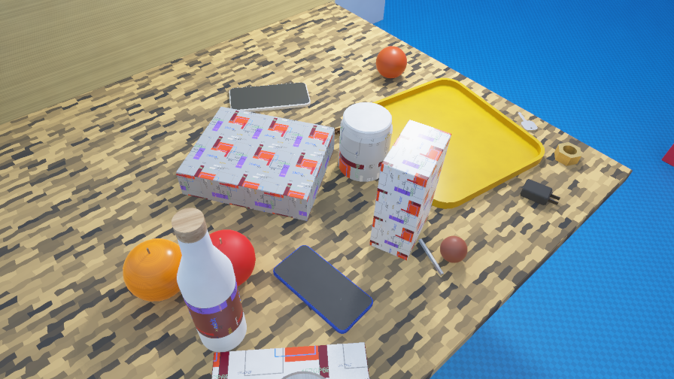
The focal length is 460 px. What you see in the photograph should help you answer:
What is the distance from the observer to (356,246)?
0.706 meters

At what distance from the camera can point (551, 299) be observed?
4.476 ft

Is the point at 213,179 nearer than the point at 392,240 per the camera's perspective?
No

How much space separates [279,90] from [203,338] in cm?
54.8

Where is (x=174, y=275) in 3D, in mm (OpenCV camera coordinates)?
(-210, 111, 595)

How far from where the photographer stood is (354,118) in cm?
73.5

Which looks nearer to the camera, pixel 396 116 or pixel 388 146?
pixel 388 146

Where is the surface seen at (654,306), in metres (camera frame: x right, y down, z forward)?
(0.935, 0.344, 1.361)

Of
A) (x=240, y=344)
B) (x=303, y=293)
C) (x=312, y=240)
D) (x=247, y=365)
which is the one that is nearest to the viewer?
(x=247, y=365)

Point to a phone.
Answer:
(323, 289)

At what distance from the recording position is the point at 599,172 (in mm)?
834

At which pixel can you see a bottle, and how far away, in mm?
(207,284), 480 mm

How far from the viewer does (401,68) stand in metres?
0.972

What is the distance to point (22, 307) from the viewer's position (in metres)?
0.620

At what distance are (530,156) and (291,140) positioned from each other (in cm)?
43.9

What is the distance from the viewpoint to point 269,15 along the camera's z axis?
113.6cm

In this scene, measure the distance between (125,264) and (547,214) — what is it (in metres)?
0.644

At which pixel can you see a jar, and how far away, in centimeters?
[364,140], 72.6 centimeters

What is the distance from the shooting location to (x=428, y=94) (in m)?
0.971

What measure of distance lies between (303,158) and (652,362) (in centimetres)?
115.1
